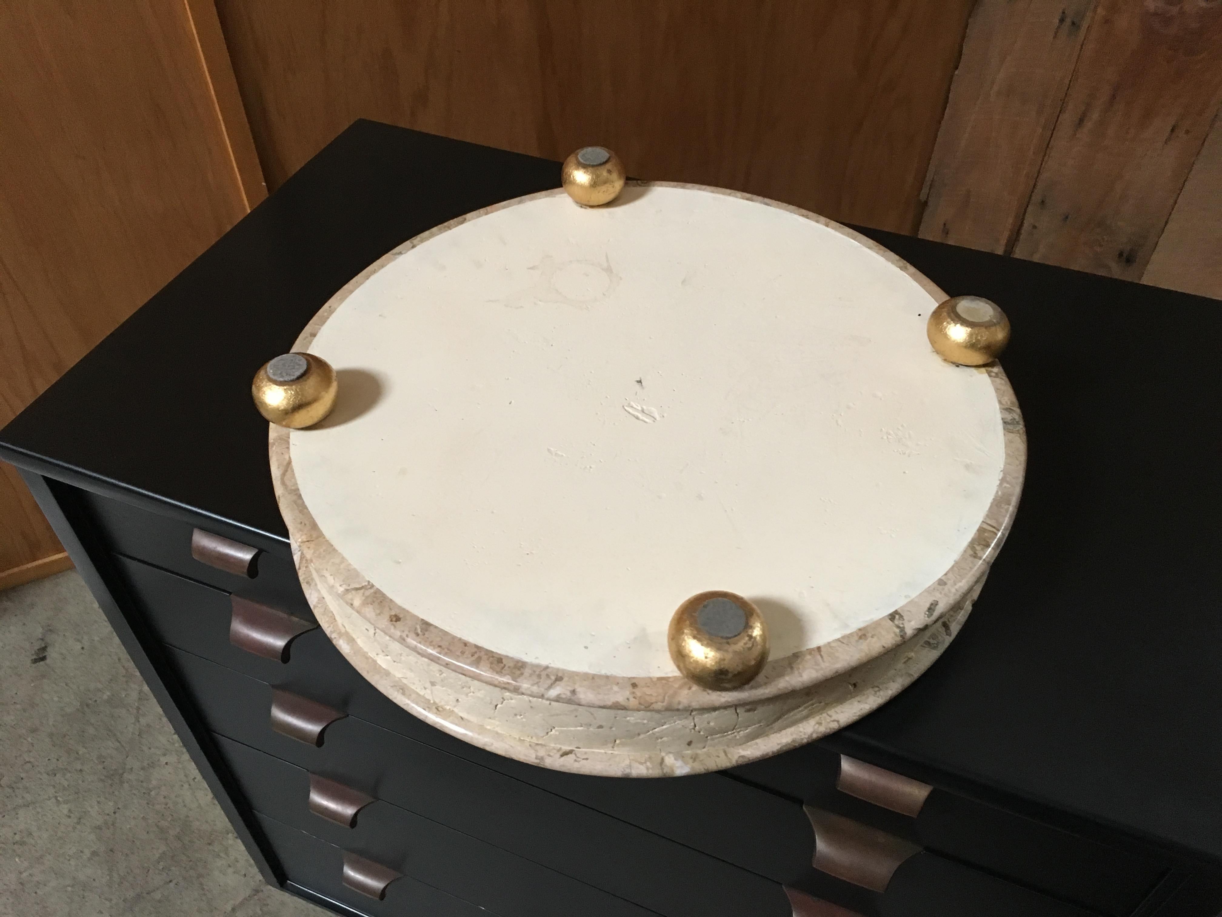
Question: what is distance of the gold ball foot at 717,641 to the camera
(A) 36.9 centimetres
(B) 9.4 centimetres
(C) 73.2 centimetres
(D) 18.6 centimetres
Answer: C

Question: i need the depth for the brown drawer pull at 857,850
(A) 92.7 centimetres
(B) 388.0 centimetres
(C) 189.6 centimetres
Answer: A

Question: How far into the scene is the oversized stone bowl at 643,476, counting from the camera?
(A) 42.1 centimetres
(B) 85.4 centimetres
Answer: B

